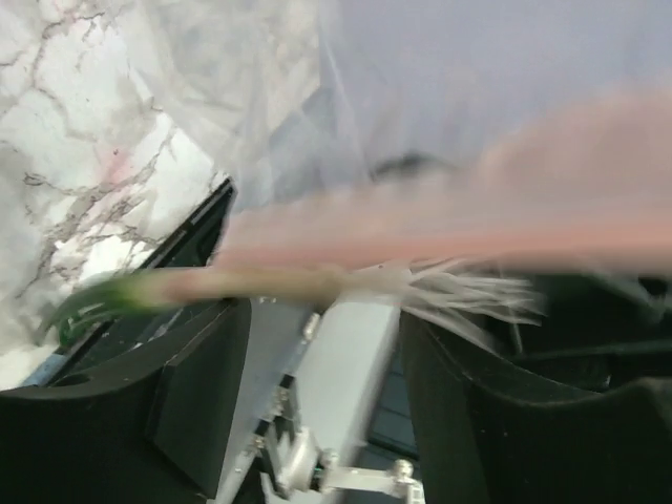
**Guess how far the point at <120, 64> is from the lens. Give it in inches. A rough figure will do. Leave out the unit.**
12

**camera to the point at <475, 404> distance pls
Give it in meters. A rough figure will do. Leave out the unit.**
0.06

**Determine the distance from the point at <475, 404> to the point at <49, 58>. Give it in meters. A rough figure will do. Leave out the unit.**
0.31

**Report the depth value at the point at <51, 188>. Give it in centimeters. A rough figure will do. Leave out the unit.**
28

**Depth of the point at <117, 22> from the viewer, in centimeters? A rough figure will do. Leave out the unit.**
29

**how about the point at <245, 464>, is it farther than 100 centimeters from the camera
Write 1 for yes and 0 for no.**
0

